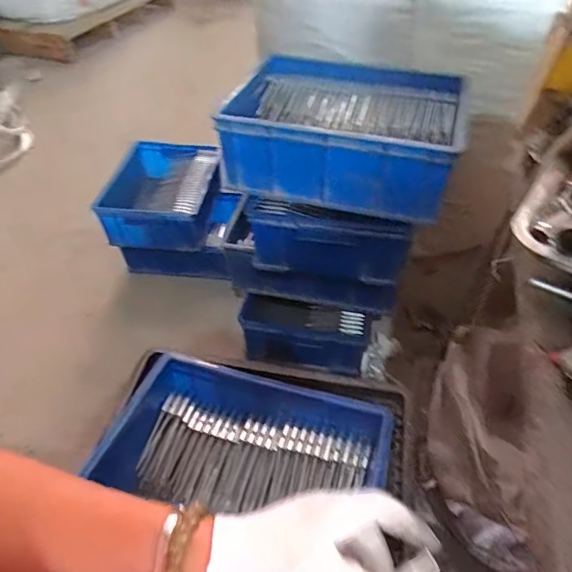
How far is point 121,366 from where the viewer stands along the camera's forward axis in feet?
4.224

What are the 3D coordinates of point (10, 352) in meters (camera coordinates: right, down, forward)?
(-0.819, 0.197, 1.297)

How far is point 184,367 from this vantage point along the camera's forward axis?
2.105 ft

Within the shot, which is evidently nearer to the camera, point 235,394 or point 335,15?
point 235,394

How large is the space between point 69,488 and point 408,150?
1.937ft

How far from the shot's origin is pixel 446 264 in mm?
1279

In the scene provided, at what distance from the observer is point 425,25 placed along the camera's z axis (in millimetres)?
883

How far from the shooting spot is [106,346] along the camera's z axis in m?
1.288

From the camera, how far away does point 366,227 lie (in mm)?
750

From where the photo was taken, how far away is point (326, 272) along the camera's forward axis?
871 mm

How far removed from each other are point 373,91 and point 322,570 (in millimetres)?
802

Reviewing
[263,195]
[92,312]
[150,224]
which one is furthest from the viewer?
[92,312]

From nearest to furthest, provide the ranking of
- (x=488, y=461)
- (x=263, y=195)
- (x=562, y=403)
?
(x=562, y=403) < (x=488, y=461) < (x=263, y=195)

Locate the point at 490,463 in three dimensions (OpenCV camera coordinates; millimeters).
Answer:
(317, 275, 675)

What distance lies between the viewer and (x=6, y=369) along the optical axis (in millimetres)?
1292

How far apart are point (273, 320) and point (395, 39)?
68.3 cm

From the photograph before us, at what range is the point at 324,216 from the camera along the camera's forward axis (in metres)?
0.770

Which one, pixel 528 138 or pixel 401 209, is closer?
pixel 528 138

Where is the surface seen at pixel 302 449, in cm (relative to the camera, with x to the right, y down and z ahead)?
(2.2, 22.1, 58.9)

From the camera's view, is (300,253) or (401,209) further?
(300,253)

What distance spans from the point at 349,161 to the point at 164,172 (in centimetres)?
79.6

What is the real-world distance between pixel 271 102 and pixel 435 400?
0.662 m

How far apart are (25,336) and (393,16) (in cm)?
129.8
